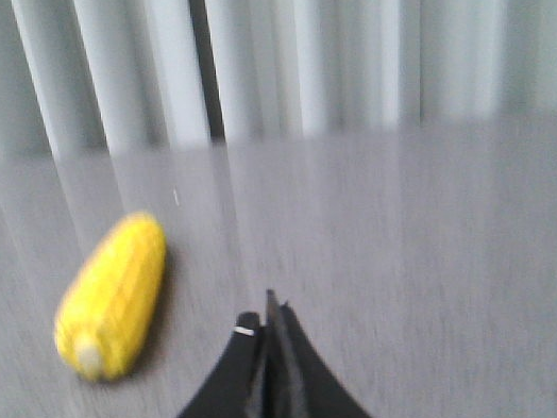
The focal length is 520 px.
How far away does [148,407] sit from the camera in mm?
290

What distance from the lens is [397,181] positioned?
56.3cm

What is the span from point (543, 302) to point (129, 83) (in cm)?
60.9

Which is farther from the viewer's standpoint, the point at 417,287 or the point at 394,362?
the point at 417,287

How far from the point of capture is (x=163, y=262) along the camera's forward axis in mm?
402

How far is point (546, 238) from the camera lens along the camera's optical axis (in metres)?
0.420

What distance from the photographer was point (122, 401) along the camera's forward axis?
0.295 metres

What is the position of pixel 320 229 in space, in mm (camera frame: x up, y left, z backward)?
(-18, -38, -475)

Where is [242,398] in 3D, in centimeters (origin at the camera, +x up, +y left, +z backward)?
(-2.8, 0.5, -7.9)

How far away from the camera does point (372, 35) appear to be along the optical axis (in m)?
0.710

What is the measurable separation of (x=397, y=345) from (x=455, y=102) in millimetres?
520

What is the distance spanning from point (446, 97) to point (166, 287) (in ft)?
1.706

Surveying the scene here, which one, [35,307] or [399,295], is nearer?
[399,295]

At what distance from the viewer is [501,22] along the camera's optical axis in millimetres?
688

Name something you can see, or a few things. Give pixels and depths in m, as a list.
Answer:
- corn (114, 294): 0.315 m

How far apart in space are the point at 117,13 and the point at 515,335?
636 millimetres

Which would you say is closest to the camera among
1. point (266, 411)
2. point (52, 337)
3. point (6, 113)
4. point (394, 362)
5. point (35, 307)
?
point (266, 411)

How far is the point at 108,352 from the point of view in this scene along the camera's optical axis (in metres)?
0.297
